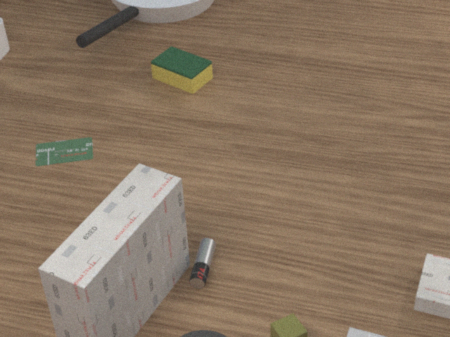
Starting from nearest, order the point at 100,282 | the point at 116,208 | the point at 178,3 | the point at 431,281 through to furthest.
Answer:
the point at 100,282
the point at 116,208
the point at 431,281
the point at 178,3

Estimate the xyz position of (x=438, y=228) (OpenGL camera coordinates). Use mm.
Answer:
(285, -80, -1103)

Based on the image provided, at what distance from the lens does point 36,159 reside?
124.3 cm

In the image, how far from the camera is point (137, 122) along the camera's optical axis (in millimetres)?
1304

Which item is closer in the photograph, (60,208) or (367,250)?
(367,250)

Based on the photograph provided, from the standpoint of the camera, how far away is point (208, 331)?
85.0 cm

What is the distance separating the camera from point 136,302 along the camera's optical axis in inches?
37.84

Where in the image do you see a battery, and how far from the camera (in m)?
(202, 263), 1.042 m

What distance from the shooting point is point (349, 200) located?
1151mm

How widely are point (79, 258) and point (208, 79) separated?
0.571 meters

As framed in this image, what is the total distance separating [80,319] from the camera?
2.921 feet

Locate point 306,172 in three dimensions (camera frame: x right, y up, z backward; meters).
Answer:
(0.119, -0.006, -1.199)

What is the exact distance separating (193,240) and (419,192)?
32.6cm

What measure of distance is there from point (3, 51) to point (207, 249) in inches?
24.72

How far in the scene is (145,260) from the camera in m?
0.949

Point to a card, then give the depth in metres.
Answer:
(64,152), 1.254 metres

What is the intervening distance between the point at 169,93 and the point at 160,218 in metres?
0.447

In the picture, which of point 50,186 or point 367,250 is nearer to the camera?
point 367,250

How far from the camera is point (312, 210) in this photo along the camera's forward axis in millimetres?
1138
